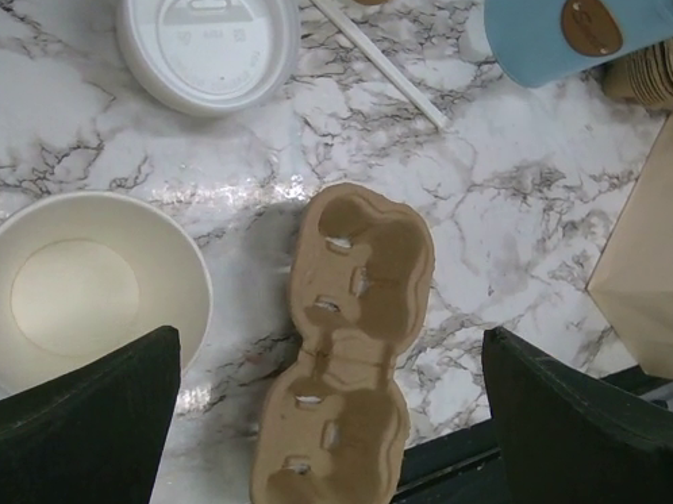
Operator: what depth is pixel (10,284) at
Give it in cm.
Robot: The depth is 26.1 centimeters.
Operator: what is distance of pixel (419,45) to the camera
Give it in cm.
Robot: Around 41.9 centimeters.
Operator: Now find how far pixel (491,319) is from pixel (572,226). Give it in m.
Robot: Straight line: 0.145 meters.
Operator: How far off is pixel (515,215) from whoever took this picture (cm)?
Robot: It's about 47.0 centimeters away.
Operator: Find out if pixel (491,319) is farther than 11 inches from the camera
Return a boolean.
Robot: true
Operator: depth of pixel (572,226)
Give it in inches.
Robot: 20.2 inches, roughly.
